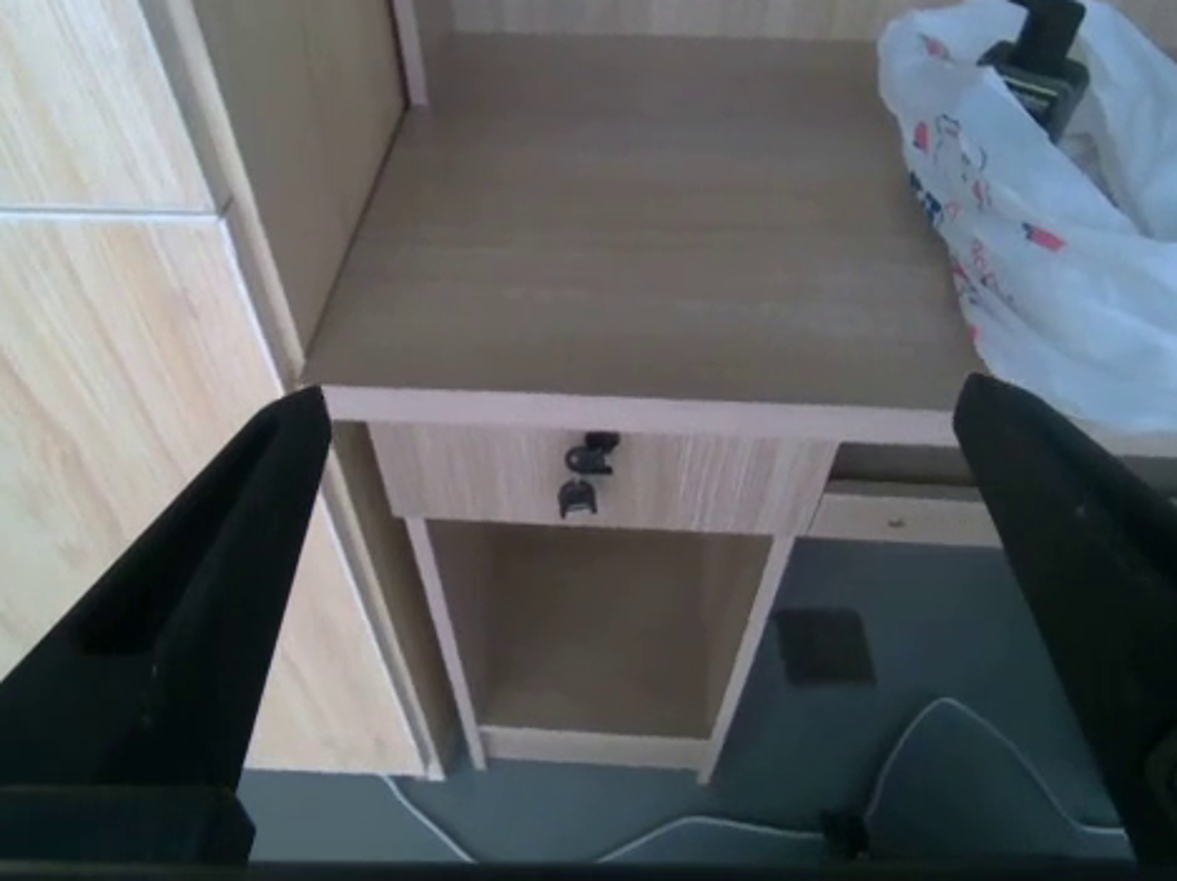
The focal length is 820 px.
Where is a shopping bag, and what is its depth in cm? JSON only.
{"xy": [1118, 229], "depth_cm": 40.8}
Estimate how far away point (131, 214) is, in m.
0.391
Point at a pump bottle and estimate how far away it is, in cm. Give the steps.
Position in the image: (1045, 58)
Endpoints: (1004, 43), (1087, 83)
Span in the image = √((1087 − 1004)² + (83 − 43)²) = 92 px
Physical span ≈ 5.7 cm
Depth = focal length × physical span ÷ span in the image = 820 × 5.7 ÷ 92 = 50.8 cm
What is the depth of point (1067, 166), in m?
0.424
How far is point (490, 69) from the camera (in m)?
0.709
